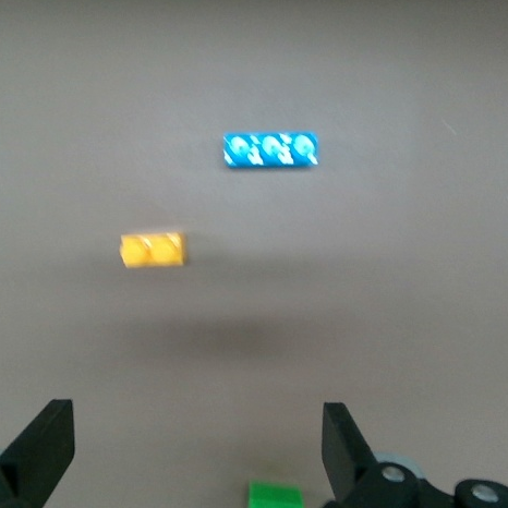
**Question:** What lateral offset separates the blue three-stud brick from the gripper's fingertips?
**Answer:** Right 54 mm.

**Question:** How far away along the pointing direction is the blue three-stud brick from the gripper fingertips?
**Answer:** Roughly 272 mm.

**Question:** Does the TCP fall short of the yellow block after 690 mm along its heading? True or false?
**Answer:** False.

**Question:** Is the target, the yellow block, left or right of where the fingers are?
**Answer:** Left.

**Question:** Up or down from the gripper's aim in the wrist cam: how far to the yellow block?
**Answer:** Up 39 mm.

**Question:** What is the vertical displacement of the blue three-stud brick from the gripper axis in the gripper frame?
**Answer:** Up 138 mm.

